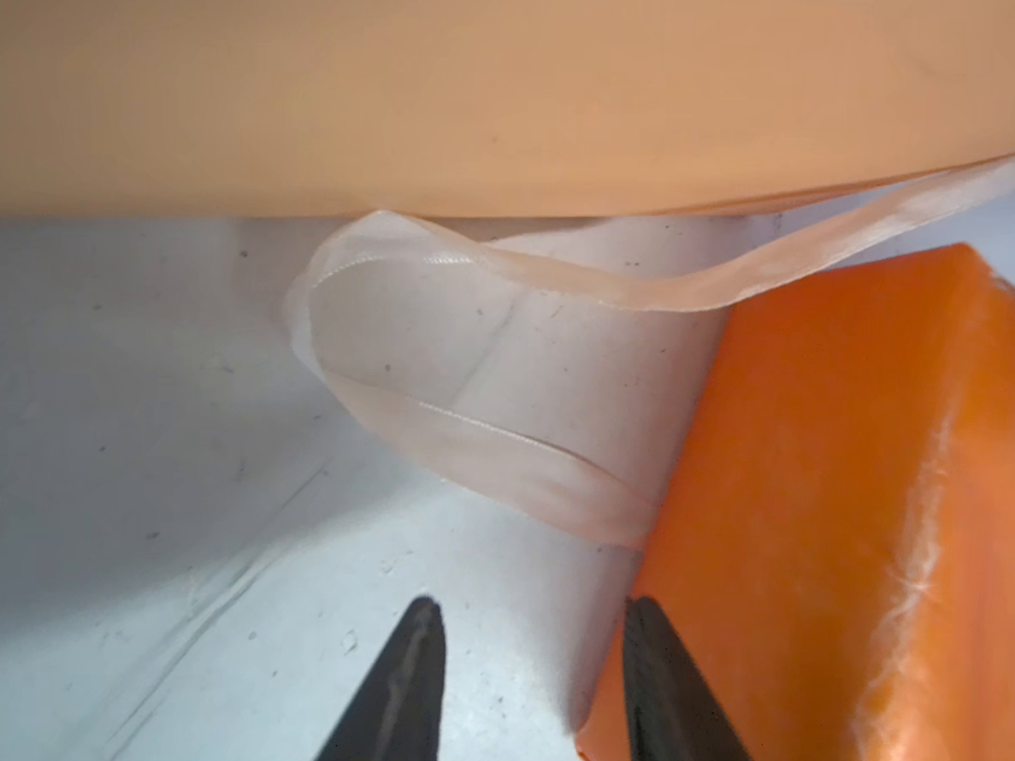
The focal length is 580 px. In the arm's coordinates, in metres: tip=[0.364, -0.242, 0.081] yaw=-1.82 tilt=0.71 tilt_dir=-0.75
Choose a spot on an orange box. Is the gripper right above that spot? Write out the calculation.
Orange box: pixel (890, 510)
Spot straight below the gripper: (455, 544)
Error right in the picture ≈ 0.066 m
Error up in the picture ≈ 0.015 m
Picture right, in the arm's axes = (cos(yaw), sin(yaw)) = (cos(-1.82), sin(-1.82)) = (-0.247, -0.969)
Picture up, in the arm's axes = (-sin(yaw), cos(yaw)) = (0.969, -0.247)
Move = error right · picture right + error up · picture up = 0.066 · (-0.247, -0.969) + 0.015 · (0.969, -0.247) = (-0.002, -0.068) m
Target = tip + move = (0.364, -0.242) + (-0.002, -0.068) = (0.362, -0.310) m
Distance to move = √((-0.002)² + (-0.068)²) = 0.068 m
Lined up (within 0.02 m)? 0.068 ≥ 0.02, so no
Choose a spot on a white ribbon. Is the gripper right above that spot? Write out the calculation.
White ribbon: pixel (445, 439)
Spot straight below the gripper: (455, 544)
Error right in the picture ≈ -0.003 m
Error up in the picture ≈ 0.025 m
Picture right, in the arm's axes = (cos(yaw), sin(yaw)) = (cos(-1.82), sin(-1.82)) = (-0.247, -0.969)
Picture up, in the arm's axes = (-sin(yaw), cos(yaw)) = (0.969, -0.247)
Move = error right · picture right + error up · picture up = -0.003 · (-0.247, -0.969) + 0.025 · (0.969, -0.247) = (0.025, -0.003) m
Target = tip + move = (0.364, -0.242) + (0.025, -0.003) = (0.389, -0.245) m
Distance to move = √(0.025² + (-0.003)²) = 0.025 m
Lined up (within 0.02 m)? 0.025 ≥ 0.02, so no
